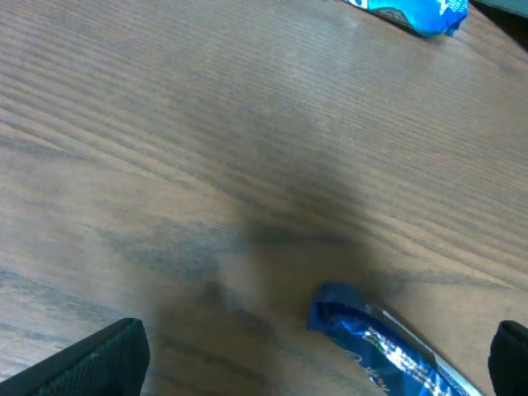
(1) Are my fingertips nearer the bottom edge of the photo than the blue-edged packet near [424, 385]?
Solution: No.
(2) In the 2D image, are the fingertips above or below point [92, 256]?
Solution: In the 2D image, the fingertips are below point [92, 256].
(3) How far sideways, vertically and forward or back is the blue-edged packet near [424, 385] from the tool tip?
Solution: The move is 5.3cm right, 8.4cm down and 5.3cm forward.
